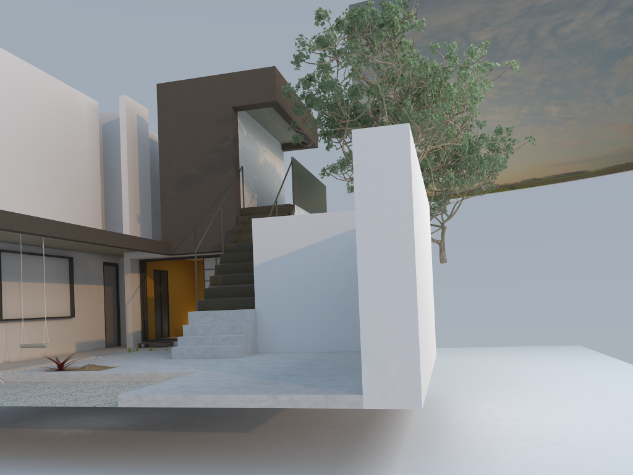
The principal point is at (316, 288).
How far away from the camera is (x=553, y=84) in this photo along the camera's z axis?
19.6 meters

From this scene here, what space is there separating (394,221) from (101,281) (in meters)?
9.92

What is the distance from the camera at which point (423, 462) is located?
5.15 meters

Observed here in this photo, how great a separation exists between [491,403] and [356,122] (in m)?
6.14

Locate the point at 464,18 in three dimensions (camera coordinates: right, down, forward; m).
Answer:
(5.83, -10.67, 21.50)

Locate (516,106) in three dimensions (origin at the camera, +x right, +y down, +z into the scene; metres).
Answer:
(7.49, -6.83, 20.44)

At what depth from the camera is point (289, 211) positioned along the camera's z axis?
11466 millimetres

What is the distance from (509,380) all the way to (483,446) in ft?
15.5

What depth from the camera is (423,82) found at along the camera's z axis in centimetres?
952

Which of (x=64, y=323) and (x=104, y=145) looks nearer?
(x=64, y=323)

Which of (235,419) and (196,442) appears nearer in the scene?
(196,442)

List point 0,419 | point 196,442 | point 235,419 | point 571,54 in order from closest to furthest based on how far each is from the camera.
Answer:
point 196,442 → point 235,419 → point 0,419 → point 571,54

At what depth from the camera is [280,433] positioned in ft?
21.4

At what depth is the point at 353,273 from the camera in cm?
869

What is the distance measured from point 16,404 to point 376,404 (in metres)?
3.68

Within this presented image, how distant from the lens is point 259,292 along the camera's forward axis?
907 cm

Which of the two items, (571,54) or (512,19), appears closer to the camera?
(571,54)

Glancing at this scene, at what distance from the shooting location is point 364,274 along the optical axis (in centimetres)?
459

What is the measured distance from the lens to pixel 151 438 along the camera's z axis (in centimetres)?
657

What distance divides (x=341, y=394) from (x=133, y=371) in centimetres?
357

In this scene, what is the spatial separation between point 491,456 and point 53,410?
685cm

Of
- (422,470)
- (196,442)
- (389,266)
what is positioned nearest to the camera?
(389,266)

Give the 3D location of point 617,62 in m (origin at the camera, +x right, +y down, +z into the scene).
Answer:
(10.04, -7.56, 18.23)
